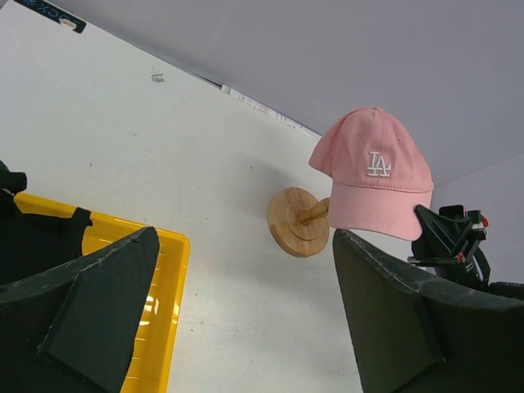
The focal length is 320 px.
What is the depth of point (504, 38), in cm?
59.1
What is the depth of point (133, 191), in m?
0.544
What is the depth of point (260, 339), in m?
0.565
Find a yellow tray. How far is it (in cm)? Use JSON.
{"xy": [148, 374], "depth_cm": 43.2}
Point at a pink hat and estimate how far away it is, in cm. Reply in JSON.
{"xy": [377, 168], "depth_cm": 46.6}
